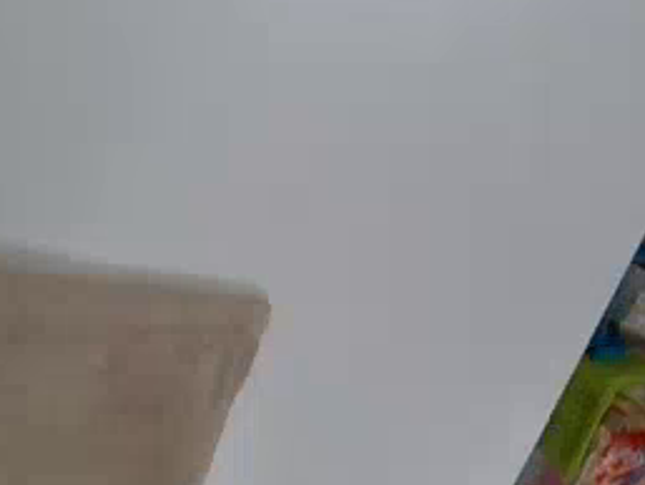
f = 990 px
camera-to-spot at (312, 13) distance:
35 centimetres.
closer to viewer the spot at (596, 242) vs the spot at (1, 468):
The spot at (1, 468).
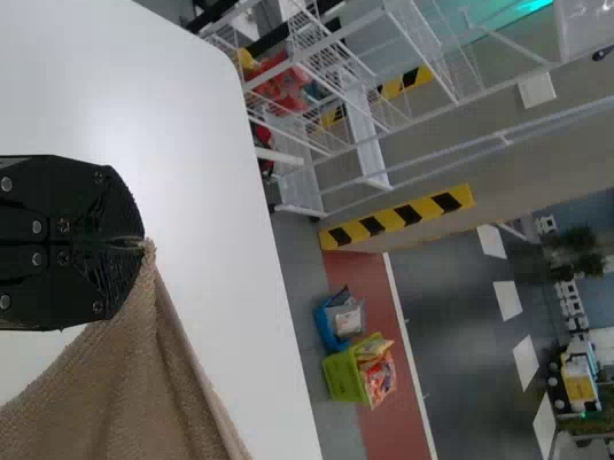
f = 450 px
camera-to-spot at (398, 12) distance:
117 centimetres.
closer to viewer the spot at (456, 125) vs the spot at (504, 243):
The spot at (456, 125).
